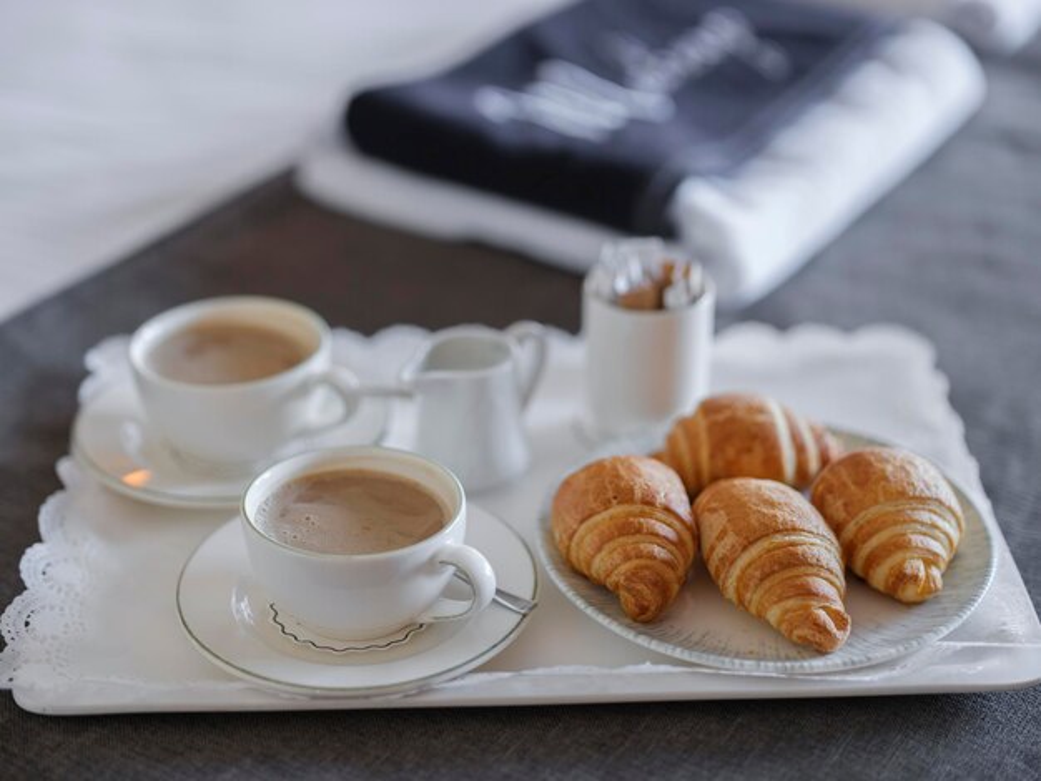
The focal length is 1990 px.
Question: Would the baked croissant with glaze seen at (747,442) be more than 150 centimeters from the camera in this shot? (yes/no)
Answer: no

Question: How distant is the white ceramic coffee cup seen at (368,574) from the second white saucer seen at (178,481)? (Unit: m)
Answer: 0.178

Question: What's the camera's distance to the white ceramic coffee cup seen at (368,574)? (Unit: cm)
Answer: 80.6

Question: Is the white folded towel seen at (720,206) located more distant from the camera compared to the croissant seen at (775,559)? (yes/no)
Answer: yes

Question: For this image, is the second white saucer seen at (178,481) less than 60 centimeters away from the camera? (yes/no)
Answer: no

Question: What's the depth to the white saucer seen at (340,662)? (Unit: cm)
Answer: 82.4

